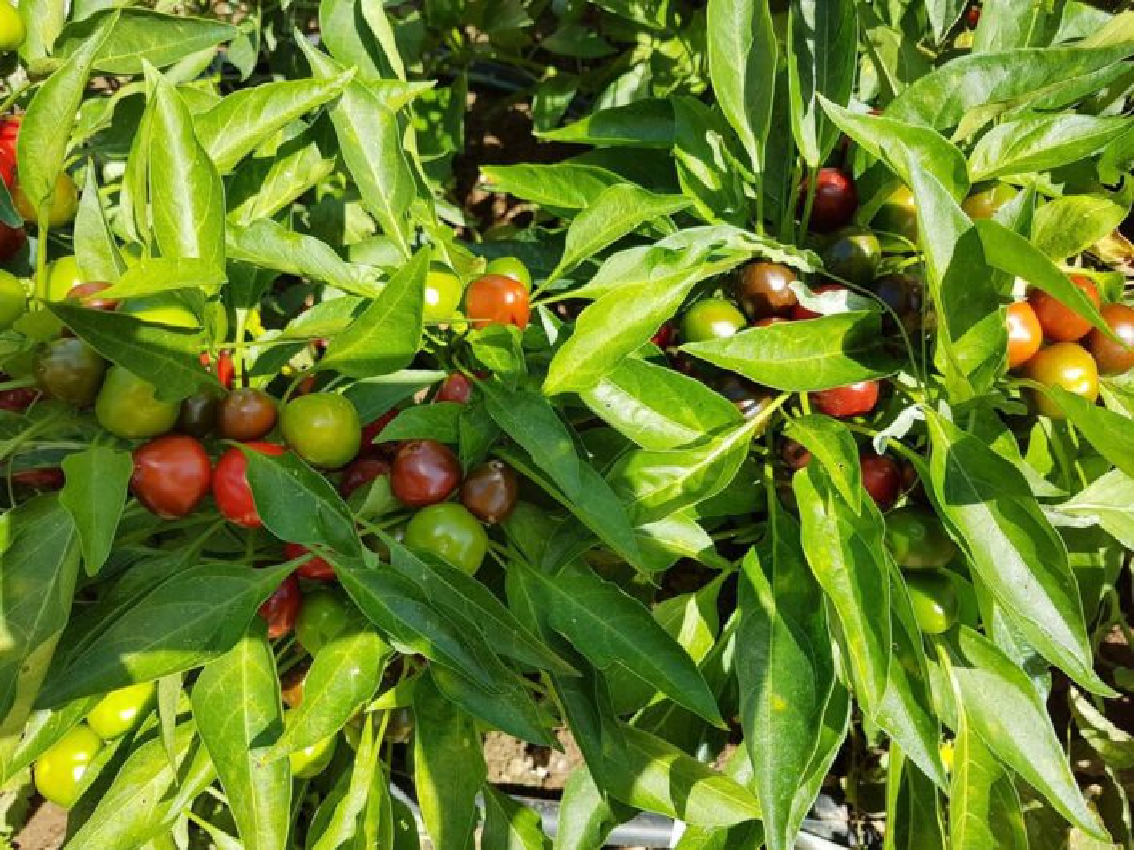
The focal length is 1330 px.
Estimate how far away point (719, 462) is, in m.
0.43
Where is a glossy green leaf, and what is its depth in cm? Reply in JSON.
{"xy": [167, 631], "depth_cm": 40.1}
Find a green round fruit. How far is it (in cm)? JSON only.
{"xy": [133, 406], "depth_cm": 40.7}
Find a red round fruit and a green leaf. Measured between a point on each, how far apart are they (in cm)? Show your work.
Red round fruit: at (239, 485), depth ≈ 41.0 cm
Green leaf: at (1011, 547), depth ≈ 39.7 cm
Offset in the image plane ≈ 23.5 cm
Depth offset = 41.0 - 39.7 = 1.3 cm
Straight-line distance = √(offset in the image plane² + depth offset²) = √(23.5² + 1.3²) = 23.5 cm
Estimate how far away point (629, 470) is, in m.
0.43
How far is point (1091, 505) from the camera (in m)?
0.43
